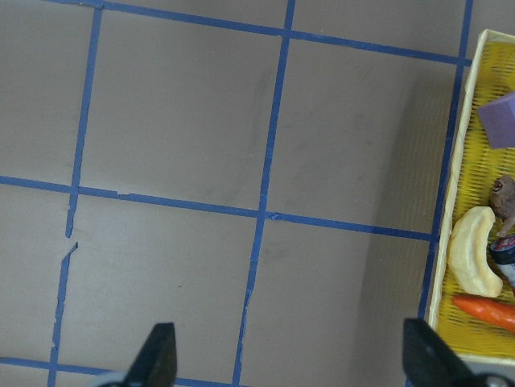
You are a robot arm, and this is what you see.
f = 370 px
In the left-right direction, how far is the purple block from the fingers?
Right 10.8 in
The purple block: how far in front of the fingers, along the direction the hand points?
12.1 in
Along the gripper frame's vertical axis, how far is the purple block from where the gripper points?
Up 4.9 in
